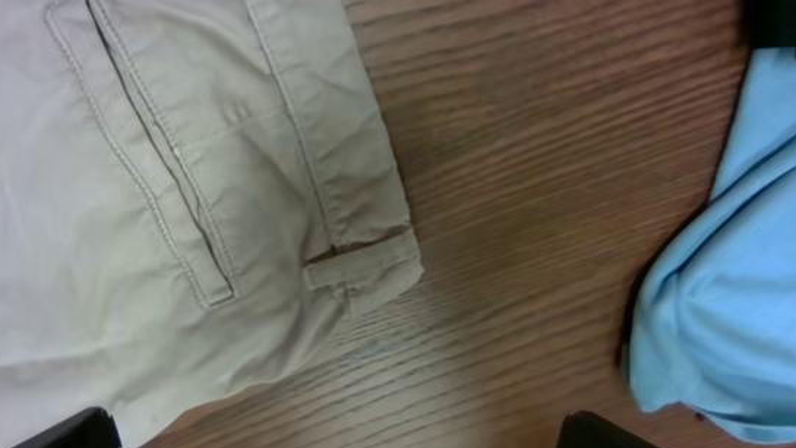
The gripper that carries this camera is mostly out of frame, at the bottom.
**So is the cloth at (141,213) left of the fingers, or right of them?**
Left.

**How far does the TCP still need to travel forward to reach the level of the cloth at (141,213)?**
14.7 centimeters.

